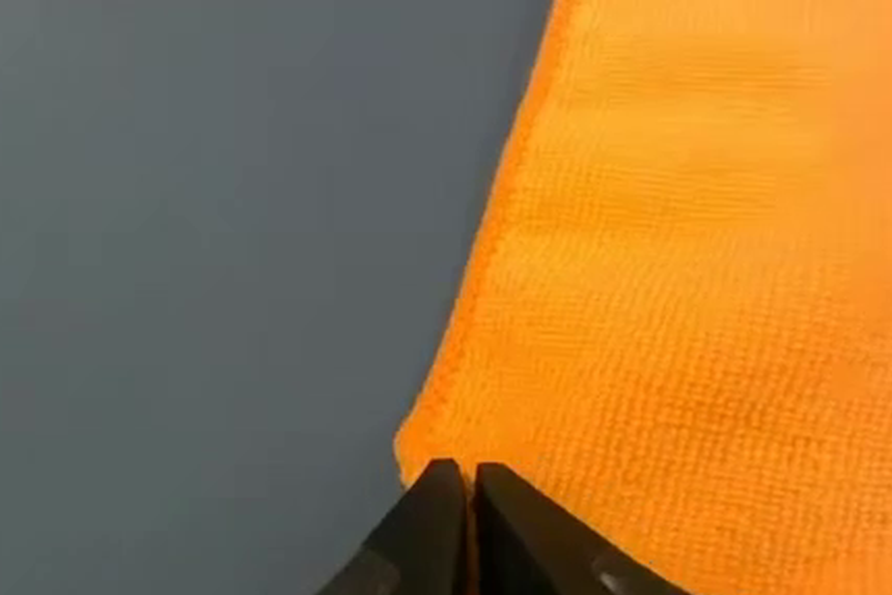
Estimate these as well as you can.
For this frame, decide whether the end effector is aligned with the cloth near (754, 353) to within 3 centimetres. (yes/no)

No.

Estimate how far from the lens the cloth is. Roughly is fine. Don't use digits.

Thirteen centimetres.

